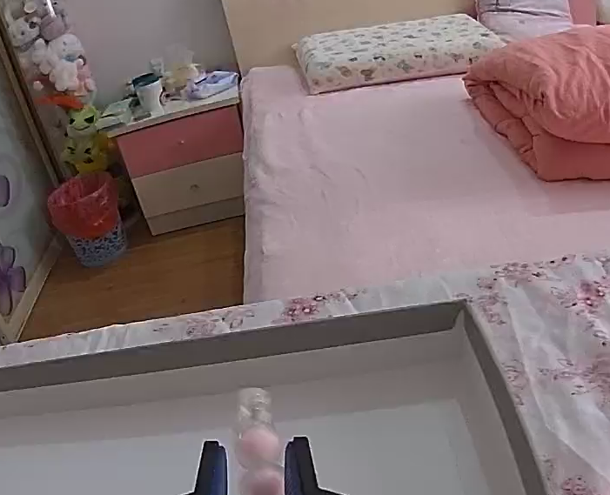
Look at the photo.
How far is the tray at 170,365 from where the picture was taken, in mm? 241 millimetres
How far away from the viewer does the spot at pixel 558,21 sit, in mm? 1730 millimetres
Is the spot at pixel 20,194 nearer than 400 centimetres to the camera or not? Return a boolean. True
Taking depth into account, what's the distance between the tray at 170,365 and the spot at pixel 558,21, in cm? 202.5 centimetres
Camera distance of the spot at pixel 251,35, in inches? 74.5 inches
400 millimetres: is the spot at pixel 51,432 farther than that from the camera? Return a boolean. False
